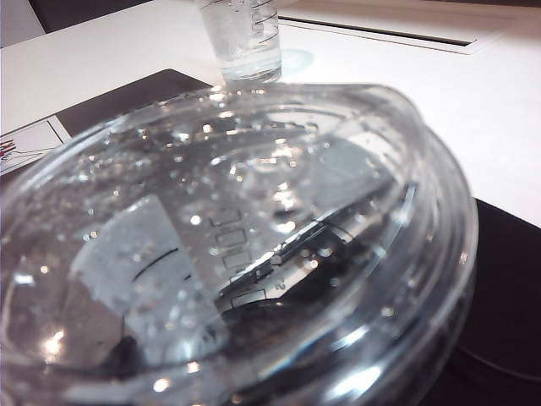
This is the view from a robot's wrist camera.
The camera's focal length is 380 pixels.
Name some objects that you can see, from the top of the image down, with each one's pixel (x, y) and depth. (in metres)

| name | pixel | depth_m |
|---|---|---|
| clear measuring cup | [243, 35] | 0.365 |
| white paper card | [19, 148] | 0.338 |
| black mat | [503, 326] | 0.149 |

